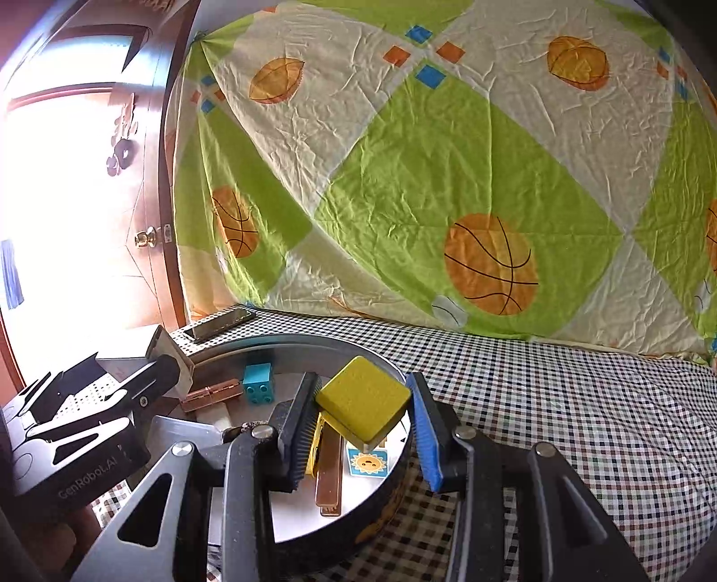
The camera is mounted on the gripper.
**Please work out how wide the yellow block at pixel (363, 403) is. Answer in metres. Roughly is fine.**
roughly 0.03 metres

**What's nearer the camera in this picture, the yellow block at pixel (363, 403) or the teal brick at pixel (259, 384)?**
The yellow block is closer.

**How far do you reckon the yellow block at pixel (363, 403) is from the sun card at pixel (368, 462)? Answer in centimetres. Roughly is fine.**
Somewhere around 12 centimetres.

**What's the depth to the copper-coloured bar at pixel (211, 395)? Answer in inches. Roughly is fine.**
10 inches.

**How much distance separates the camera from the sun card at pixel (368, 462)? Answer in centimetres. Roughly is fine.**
19 centimetres, roughly.

